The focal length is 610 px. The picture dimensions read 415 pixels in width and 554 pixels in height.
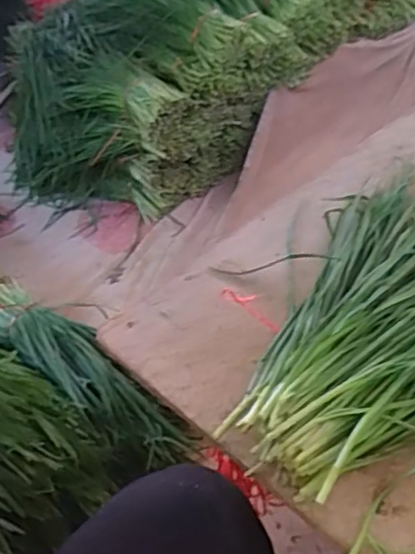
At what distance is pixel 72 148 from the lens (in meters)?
1.360

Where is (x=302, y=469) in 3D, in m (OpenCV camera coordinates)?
(0.066, 0.133, 0.426)

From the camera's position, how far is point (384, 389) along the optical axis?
45.0 cm

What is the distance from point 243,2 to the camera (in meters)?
1.344

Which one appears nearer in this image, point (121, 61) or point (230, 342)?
point (230, 342)

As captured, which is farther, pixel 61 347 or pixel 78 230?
pixel 78 230

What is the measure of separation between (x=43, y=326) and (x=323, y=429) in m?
0.660

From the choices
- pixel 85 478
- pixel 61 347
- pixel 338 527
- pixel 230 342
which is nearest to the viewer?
pixel 338 527

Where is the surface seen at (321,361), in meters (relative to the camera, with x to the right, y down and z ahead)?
(0.088, 0.065, 0.471)

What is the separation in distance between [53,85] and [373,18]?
780mm

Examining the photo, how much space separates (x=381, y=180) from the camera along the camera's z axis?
690mm

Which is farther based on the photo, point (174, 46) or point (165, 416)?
point (174, 46)

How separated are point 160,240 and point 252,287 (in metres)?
0.687

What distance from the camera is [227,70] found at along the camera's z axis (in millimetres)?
1223

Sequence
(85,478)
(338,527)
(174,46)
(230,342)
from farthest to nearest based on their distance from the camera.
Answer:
1. (174,46)
2. (85,478)
3. (230,342)
4. (338,527)

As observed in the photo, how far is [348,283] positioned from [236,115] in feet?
2.879

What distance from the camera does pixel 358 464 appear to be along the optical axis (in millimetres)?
448

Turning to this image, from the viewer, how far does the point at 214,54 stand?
1.191 meters

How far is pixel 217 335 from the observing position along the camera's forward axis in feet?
1.857

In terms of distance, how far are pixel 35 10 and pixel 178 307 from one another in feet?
4.396

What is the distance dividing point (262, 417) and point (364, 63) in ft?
4.024

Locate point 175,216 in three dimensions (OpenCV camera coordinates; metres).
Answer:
(-0.069, -0.131, 1.329)

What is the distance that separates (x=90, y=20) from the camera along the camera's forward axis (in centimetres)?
134.1
